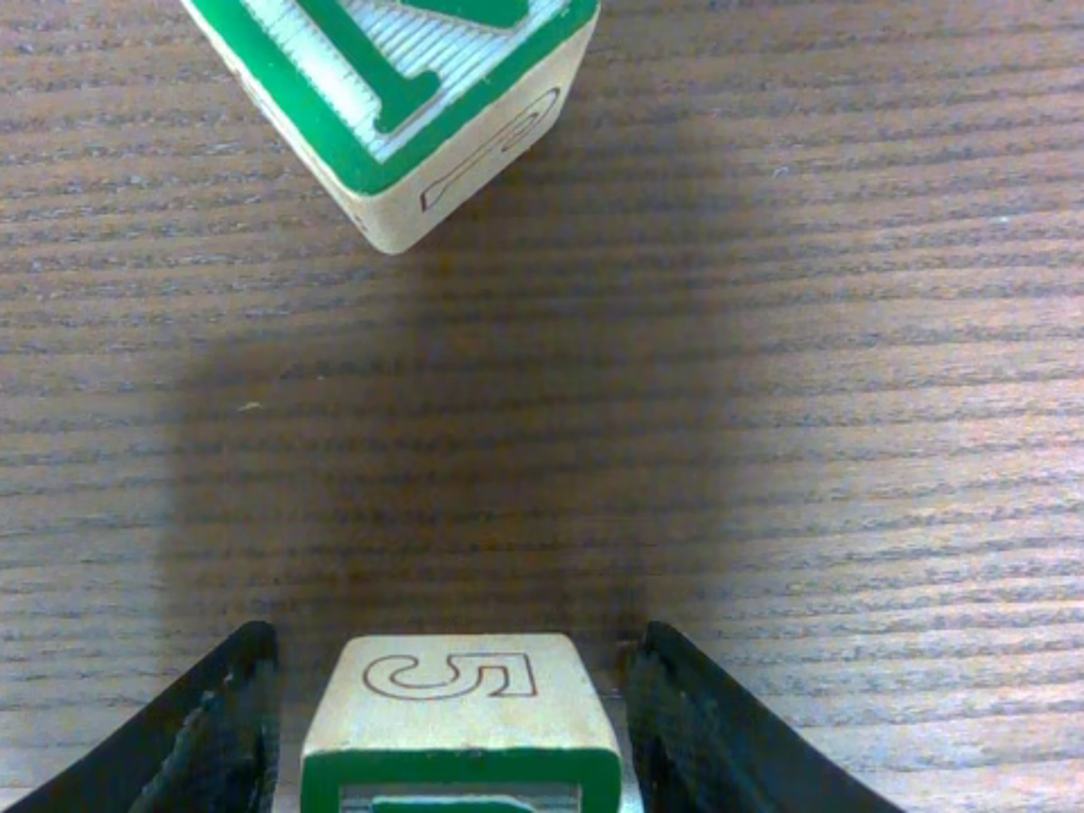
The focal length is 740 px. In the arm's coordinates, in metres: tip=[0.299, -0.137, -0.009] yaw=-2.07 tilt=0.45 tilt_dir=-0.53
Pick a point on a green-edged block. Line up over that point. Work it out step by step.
Green-edged block: pixel (448, 721)
Going straight down, the gripper lands at: (441, 666)
Offset right in the picture: about 0.000 m
Offset up in the picture: about 0.004 m
Picture right, in the arm's axes = (cos(yaw), sin(yaw)) = (cos(-2.07), sin(-2.07)) = (-0.479, -0.878)
Picture up, in the arm's axes = (-sin(yaw), cos(yaw)) = (0.878, -0.479)
Move = offset right * picture right + offset up * picture up = 0.000 * (-0.479, -0.878) + 0.004 * (0.878, -0.479) = (0.004, -0.002) m
New position = tip + move = (0.299, -0.137) + (0.004, -0.002) = (0.303, -0.139) m
Distance to move = sqrt(0.004^2 + (-0.002)^2) = 0.004 m
Lined up before the move (within 0.02 m)? 0.004 < 0.02, so yes
